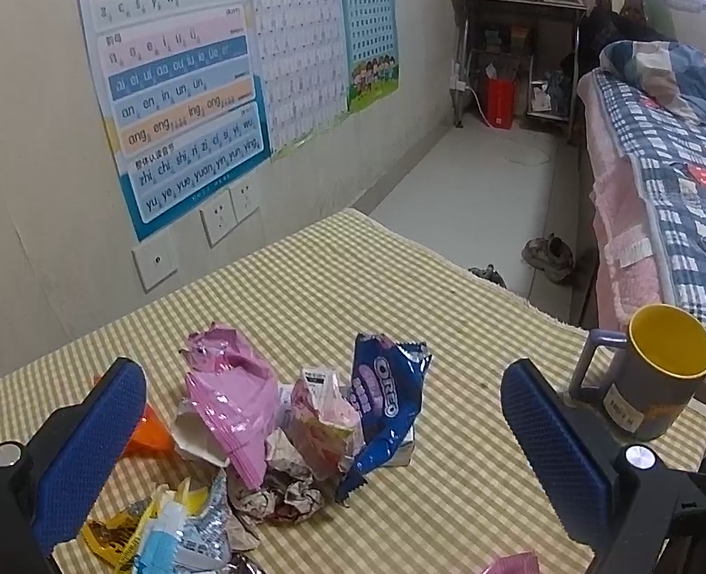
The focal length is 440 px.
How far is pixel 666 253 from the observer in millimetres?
427

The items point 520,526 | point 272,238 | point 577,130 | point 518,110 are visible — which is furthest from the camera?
point 518,110

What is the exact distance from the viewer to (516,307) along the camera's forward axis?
0.451m

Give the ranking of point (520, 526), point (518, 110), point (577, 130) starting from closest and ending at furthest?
point (520, 526)
point (577, 130)
point (518, 110)

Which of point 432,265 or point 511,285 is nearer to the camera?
point 432,265

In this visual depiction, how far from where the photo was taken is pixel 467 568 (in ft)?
0.810

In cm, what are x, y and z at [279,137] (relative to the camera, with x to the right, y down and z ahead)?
(-17.0, -34.8, 97.0)

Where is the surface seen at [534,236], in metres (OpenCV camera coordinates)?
(0.615, -0.160, 1.385)

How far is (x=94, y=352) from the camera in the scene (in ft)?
1.347

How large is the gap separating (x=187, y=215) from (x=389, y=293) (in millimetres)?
489

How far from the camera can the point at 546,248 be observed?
117.7 centimetres

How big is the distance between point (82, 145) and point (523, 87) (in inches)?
90.41

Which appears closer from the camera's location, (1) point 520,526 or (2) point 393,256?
(1) point 520,526

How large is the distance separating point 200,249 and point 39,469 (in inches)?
32.51

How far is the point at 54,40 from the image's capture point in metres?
0.429

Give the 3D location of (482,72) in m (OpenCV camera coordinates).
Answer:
(0.737, -1.160, 2.141)

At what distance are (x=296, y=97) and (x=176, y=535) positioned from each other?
0.996 meters

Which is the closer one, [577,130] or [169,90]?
[169,90]

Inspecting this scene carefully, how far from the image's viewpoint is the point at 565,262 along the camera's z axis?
113.9 cm

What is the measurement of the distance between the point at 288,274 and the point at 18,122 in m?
0.428

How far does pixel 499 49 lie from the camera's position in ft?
6.848

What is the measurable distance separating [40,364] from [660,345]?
620 mm

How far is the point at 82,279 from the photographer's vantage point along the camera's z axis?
60.5 cm
